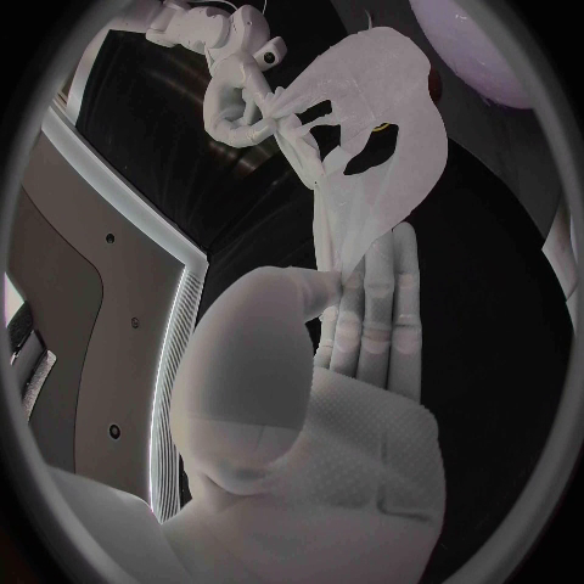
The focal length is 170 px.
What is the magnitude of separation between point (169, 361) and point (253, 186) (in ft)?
4.141

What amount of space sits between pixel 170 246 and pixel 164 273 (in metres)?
0.221

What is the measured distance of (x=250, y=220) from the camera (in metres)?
1.255

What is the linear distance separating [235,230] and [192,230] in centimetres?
46.7

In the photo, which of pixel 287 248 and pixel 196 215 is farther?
pixel 196 215

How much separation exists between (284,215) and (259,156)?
0.436 m

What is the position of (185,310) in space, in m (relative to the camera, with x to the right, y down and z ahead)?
(-0.916, 0.119, 1.217)

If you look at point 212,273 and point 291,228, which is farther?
point 212,273

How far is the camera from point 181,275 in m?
1.270

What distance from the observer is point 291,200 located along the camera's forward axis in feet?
3.311

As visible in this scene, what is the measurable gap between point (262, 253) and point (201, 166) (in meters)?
0.751

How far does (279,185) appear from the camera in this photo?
1.179 metres

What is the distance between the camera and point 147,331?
3.009 ft

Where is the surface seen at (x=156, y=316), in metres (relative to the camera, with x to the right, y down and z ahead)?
(-1.054, 0.145, 1.001)

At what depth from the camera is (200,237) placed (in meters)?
1.447

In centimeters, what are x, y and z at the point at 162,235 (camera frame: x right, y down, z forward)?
(-116.6, -41.3, 115.6)

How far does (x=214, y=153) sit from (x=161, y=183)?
0.544 meters

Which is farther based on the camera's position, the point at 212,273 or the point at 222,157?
the point at 212,273

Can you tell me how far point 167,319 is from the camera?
107.3 centimetres

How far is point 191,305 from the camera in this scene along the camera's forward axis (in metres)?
1.266

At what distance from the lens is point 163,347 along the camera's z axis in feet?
3.275
